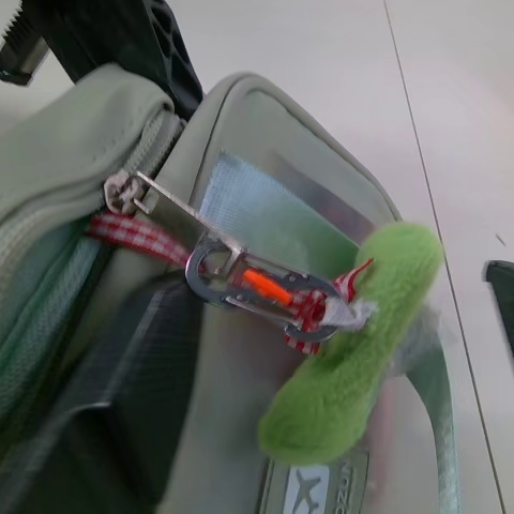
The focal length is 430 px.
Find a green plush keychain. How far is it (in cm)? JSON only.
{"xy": [352, 347], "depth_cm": 9.3}
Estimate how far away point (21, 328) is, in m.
0.074
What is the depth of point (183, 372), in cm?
7.6
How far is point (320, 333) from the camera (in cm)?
8.7
